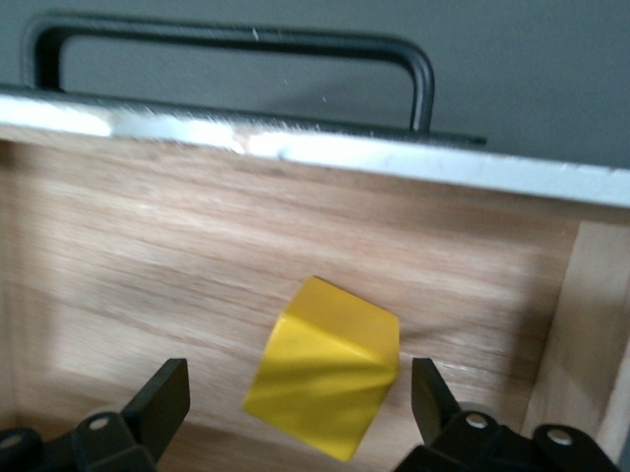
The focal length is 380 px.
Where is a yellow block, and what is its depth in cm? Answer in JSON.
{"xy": [327, 374], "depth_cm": 14.7}
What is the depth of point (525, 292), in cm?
17.4
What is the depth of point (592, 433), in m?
0.14
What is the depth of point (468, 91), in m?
0.26
